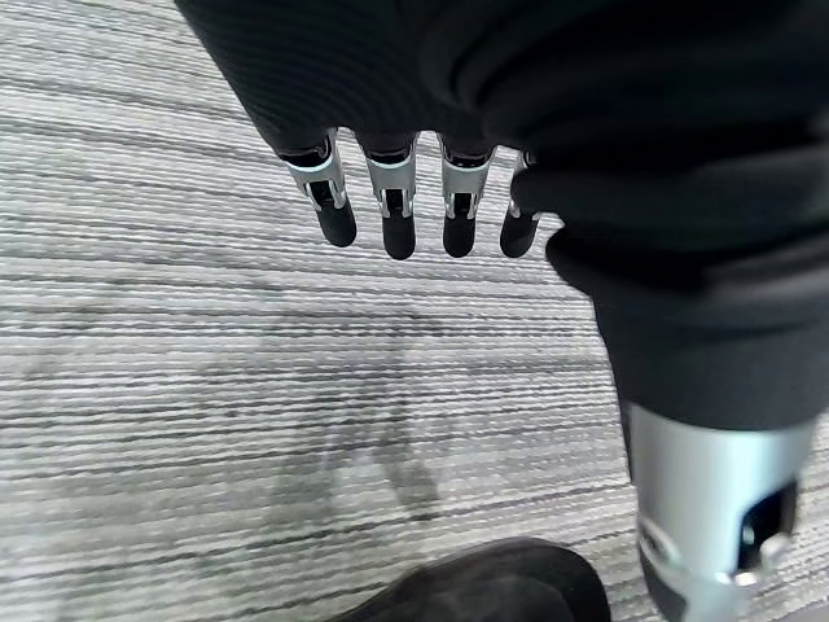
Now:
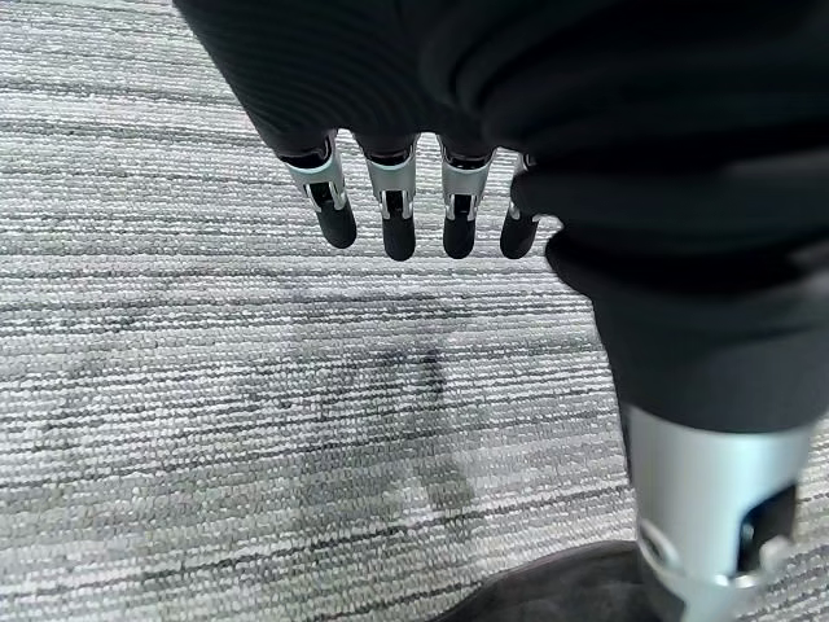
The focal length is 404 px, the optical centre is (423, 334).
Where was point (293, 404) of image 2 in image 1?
[240, 414]
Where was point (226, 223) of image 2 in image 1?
[189, 233]
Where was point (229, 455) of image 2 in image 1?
[173, 460]
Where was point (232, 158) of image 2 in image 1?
[200, 169]
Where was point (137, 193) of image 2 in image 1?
[103, 199]
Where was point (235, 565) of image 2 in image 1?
[172, 562]
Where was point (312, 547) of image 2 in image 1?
[247, 547]
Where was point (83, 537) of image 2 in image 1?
[30, 531]
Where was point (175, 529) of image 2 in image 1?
[116, 527]
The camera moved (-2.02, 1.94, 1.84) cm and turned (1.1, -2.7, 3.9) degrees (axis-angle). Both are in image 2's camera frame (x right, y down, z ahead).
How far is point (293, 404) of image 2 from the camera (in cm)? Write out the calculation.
Same point in image 1: (240, 414)
Lens distortion: small
Corrected for the turn = (240, 414) rotated by (-1.1, 2.7, -3.9) degrees = (268, 432)
Disparity in y = 432 - 404 = 28 px
Pixels from centre = 432 - 334 = 98 px
Depth = (focal length * move down - pixels from centre * move ahead) / disparity = (404 * 1.94 - 98 * 1.84) / 28 = (783.76 - 180.32) / 28 = 603.44 / 28 = 21.6 cm
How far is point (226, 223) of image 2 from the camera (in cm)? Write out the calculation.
Same point in image 1: (189, 233)
Lens distortion: small
Corrected for the turn = (189, 233) rotated by (-1.1, 2.7, -3.9) degrees = (209, 259)
Disparity in y = 259 - 223 = 36 px
Pixels from centre = 259 - 334 = -75 px
Depth = (focal length * move down - pixels from centre * move ahead) / disparity = (404 * 1.94 - (-75) * 1.84) / 36 = (783.76 - (-138)) / 36 = 921.76 / 36 = 25.6 cm
